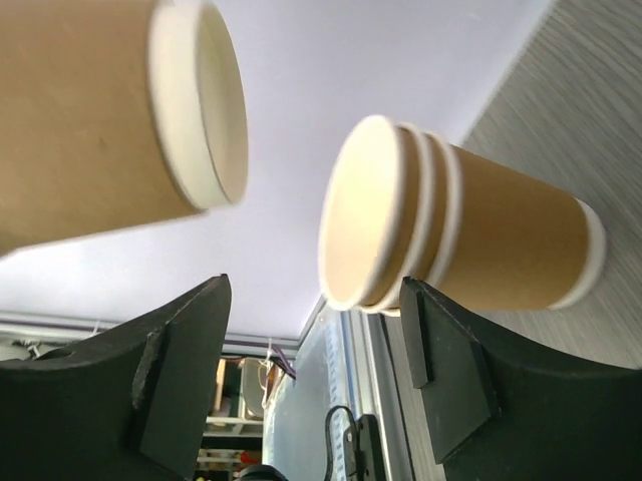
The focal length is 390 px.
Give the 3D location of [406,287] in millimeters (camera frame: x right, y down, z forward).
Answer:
(31, 17, 146)

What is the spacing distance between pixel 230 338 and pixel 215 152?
0.615m

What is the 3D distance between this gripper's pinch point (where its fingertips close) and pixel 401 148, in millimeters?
61

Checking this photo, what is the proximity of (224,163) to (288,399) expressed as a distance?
64.1 cm

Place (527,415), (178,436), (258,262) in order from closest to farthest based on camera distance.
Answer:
(527,415), (178,436), (258,262)

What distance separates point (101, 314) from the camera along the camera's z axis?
61.9 cm

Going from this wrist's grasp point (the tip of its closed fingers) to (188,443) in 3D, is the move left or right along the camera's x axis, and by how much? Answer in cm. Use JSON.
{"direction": "left", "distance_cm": 3.5}

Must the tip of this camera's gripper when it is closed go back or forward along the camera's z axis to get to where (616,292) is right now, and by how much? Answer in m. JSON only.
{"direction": "forward", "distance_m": 0.024}

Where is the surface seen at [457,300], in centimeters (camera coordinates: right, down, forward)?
(5.8, 2.6, 16.7)

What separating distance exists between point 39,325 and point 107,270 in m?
0.180

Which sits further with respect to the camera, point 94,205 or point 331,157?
point 331,157

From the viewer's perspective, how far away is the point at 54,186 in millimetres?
100

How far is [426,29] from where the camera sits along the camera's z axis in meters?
0.318

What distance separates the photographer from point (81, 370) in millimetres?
61

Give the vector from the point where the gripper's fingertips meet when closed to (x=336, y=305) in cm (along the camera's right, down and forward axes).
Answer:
(0.9, 1.1, 2.6)

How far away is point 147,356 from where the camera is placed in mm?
83

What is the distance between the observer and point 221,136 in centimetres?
11.6

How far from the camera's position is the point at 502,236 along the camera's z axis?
0.155m

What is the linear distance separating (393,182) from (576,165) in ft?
0.413

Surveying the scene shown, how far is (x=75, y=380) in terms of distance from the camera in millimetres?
59

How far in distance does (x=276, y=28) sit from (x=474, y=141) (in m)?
0.180

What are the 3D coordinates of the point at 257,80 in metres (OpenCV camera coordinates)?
(-0.057, -0.140, 0.344)

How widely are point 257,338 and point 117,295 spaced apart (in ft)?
0.777

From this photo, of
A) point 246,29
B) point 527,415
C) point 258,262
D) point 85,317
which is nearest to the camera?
point 527,415

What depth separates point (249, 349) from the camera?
67.7 centimetres

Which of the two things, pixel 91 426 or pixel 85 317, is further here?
pixel 85 317

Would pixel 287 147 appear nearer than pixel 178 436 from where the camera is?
No
